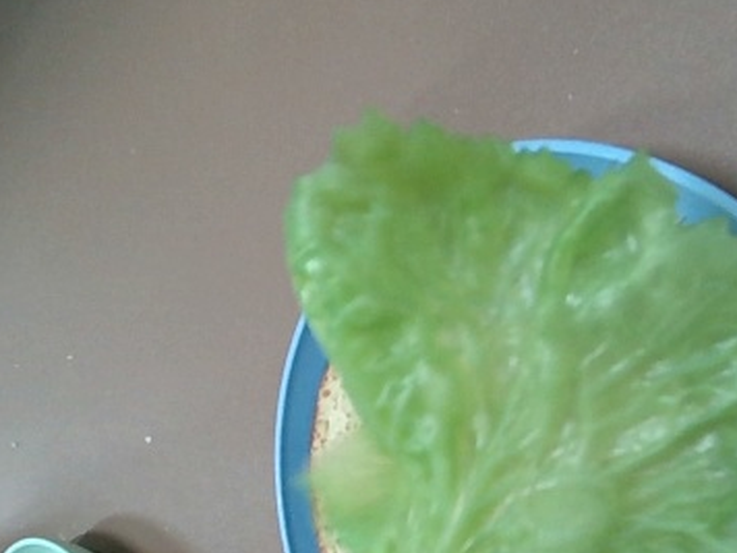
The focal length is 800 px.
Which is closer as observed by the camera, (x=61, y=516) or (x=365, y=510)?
(x=365, y=510)

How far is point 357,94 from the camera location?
0.932 ft

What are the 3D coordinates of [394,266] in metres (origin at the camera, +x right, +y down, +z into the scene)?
(0.005, -0.002, 0.145)

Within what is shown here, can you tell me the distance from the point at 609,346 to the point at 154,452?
29.3 centimetres

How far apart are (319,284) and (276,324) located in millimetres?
173

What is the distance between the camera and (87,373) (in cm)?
42.7

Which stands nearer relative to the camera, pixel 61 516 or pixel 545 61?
pixel 545 61

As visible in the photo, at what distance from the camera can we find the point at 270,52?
1.044ft

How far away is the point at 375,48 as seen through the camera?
27.8 cm

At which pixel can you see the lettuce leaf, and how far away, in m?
[570, 419], 0.137 m

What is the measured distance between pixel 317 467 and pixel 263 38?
0.203 meters

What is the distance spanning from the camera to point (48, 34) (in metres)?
0.447

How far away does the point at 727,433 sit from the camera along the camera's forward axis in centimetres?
13.4

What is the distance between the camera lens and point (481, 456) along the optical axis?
0.139m

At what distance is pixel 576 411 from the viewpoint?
0.137 metres

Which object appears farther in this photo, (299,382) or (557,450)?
(299,382)

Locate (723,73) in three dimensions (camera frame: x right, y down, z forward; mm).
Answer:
(87, -50, 191)

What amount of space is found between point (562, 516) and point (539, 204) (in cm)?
5.7
